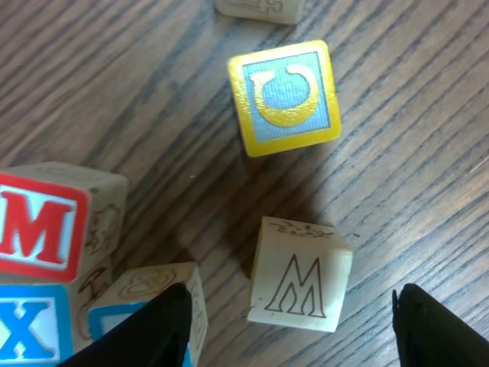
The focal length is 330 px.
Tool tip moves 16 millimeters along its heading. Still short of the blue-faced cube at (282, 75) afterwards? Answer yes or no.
Yes
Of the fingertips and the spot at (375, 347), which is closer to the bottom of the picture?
The spot at (375, 347)
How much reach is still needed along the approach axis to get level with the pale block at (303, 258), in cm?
1.4 centimeters
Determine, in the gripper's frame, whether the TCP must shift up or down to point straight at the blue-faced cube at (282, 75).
Up
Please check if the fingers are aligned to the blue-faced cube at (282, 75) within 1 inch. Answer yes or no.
No
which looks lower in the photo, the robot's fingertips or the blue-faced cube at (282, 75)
The robot's fingertips
